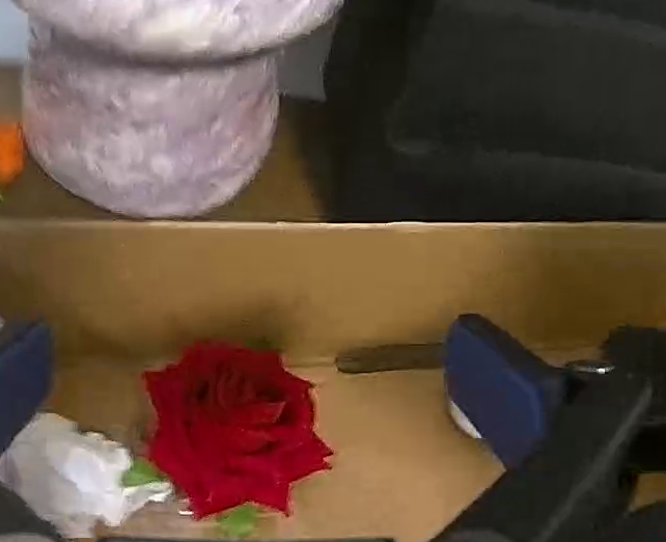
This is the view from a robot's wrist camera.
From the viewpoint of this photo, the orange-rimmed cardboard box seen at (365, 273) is 0.25 m away.
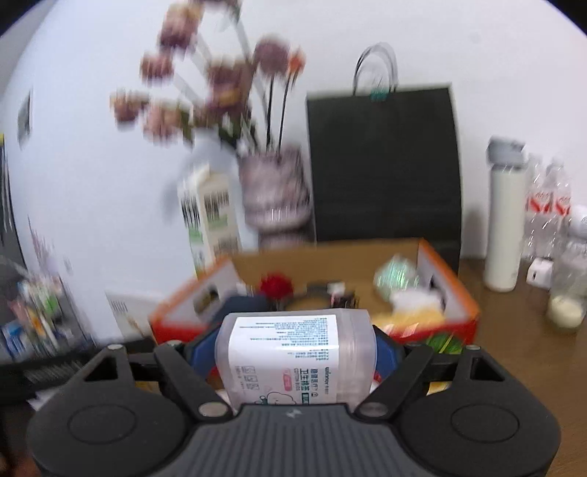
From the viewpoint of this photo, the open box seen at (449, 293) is 0.26 m away.
